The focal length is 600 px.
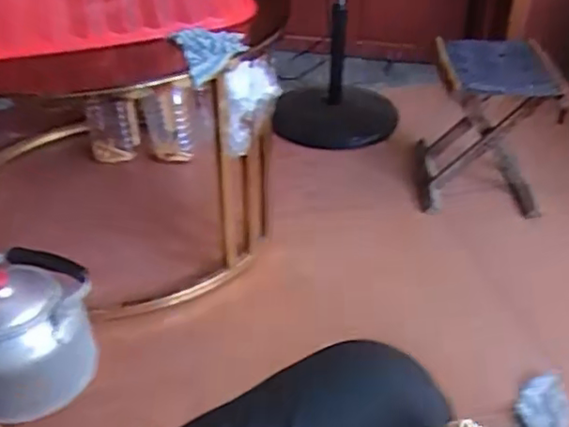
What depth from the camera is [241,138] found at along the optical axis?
39.56 inches

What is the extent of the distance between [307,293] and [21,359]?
0.512 meters

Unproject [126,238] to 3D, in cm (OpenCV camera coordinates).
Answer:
(-33.5, 5.4, 128.9)

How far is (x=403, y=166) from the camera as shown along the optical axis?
1.526 meters

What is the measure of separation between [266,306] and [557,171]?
75.9cm

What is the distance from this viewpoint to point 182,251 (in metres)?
1.281

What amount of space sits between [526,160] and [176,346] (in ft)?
2.911

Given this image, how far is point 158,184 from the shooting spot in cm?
139.2

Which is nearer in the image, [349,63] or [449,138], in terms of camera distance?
[449,138]

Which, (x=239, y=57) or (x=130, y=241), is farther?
(x=130, y=241)

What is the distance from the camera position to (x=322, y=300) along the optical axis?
1.160 m

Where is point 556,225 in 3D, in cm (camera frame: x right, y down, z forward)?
(60.6, 2.7, 133.6)

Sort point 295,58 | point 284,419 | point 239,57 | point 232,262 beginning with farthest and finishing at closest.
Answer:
point 295,58 → point 232,262 → point 239,57 → point 284,419

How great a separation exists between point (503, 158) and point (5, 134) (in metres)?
1.259

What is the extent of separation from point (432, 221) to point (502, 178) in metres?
0.210

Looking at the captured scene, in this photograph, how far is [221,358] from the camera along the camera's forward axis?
110.5 cm

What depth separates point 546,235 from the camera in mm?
1322

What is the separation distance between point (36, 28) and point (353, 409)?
2.523 ft

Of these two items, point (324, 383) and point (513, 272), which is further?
point (513, 272)

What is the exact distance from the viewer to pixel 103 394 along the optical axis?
3.422 feet

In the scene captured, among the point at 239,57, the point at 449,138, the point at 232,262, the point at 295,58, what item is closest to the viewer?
the point at 239,57

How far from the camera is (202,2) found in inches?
40.34

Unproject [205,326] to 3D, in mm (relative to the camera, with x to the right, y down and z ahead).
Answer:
(-148, 211, 1137)
